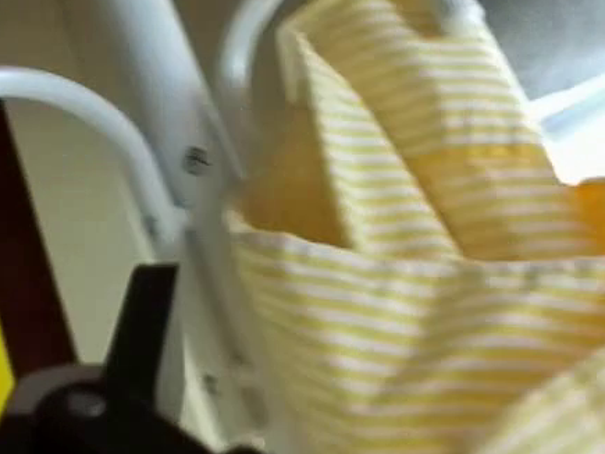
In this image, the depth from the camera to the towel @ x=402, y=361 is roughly 35.2 cm.
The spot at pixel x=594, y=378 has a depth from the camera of 30.0 cm.
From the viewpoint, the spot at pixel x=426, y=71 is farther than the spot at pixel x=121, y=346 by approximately 29.6 cm.
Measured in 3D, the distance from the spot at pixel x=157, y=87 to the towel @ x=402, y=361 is 20.0 cm.
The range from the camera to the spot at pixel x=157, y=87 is 48.1 cm.
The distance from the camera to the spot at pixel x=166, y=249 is 45.2 cm.
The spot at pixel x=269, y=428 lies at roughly 42.4 cm from the camera.
